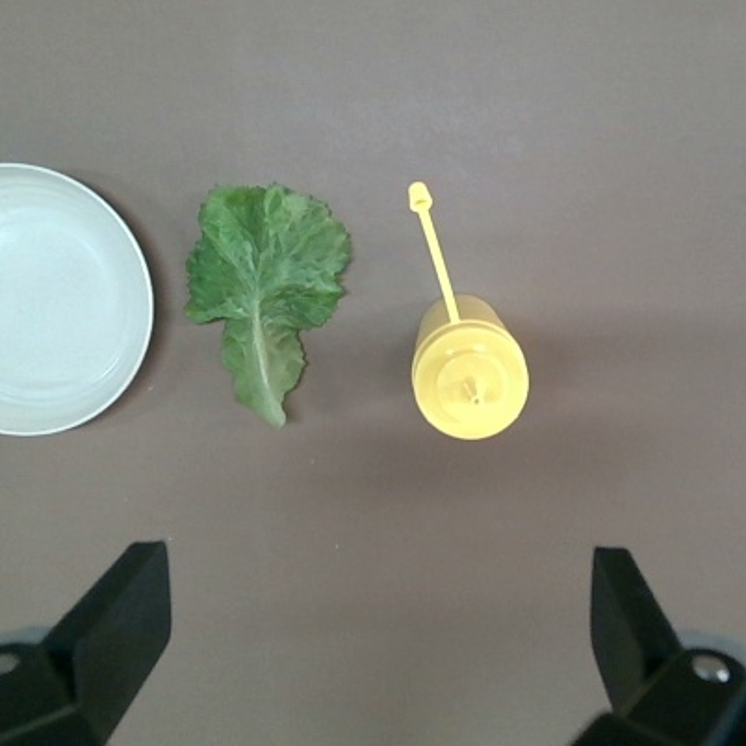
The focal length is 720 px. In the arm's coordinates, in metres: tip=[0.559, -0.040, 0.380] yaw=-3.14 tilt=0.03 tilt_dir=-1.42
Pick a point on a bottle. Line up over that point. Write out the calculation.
Bottle: at (468, 377)
Going straight down, the gripper lands at: (412, 381)
Error right in the image ≈ 0.029 m
Error up in the image ≈ 0.004 m
Image right, in the arm's axes = (cos(yaw), sin(yaw)) = (cos(-3.14), sin(-3.14)) = (-1.000, -0.002)
Image up, in the arm's axes = (-sin(yaw), cos(yaw)) = (0.002, -1.000)
Move = error right × image right + error up × image up = 0.029 × (-1.000, -0.002) + 0.004 × (0.002, -1.000) = (-0.029, -0.004) m
Goal = tip + move = (0.559, -0.040) + (-0.029, -0.004) = (0.530, -0.044) m
Length of the move = √((-0.029)² + (-0.004)²) = 0.029 m
Lined up before moving (within 0.02 m)? 0.029 ≥ 0.02, so no
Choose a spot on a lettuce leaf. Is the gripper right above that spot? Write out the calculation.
Lettuce leaf: at (266, 288)
Going straight down, the gripper lands at: (412, 381)
Error right in the image ≈ -0.109 m
Error up in the image ≈ 0.041 m
Image right, in the arm's axes = (cos(yaw), sin(yaw)) = (cos(-3.14), sin(-3.14)) = (-1.000, -0.002)
Image up, in the arm's axes = (-sin(yaw), cos(yaw)) = (0.002, -1.000)
Move = error right × image right + error up × image up = -0.109 × (-1.000, -0.002) + 0.041 × (0.002, -1.000) = (0.109, -0.041) m
Goal = tip + move = (0.559, -0.040) + (0.109, -0.041) = (0.668, -0.081) m
Length of the move = √(0.109² + (-0.041)²) = 0.116 m
Lined up (within 0.02 m)? 0.116 ≥ 0.02, so no
